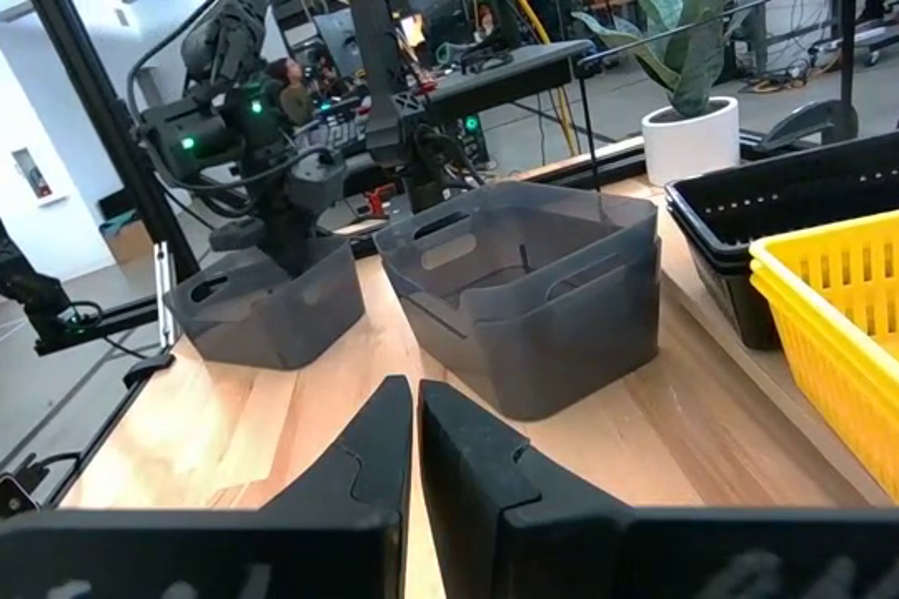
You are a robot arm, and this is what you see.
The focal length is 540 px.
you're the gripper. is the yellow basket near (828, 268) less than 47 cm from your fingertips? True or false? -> true
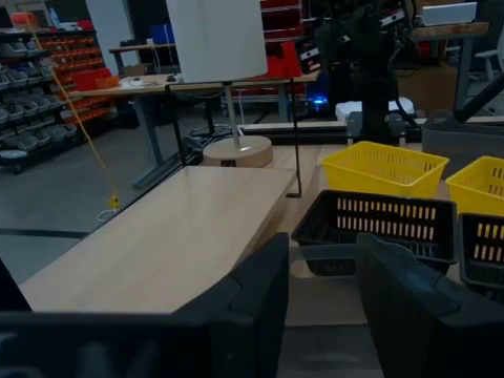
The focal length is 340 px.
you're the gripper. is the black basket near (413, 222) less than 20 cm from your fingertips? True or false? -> false
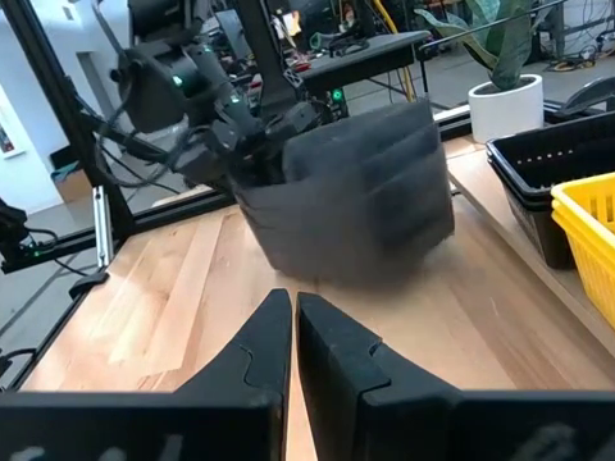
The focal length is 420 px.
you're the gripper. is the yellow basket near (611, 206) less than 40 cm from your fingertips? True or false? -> true
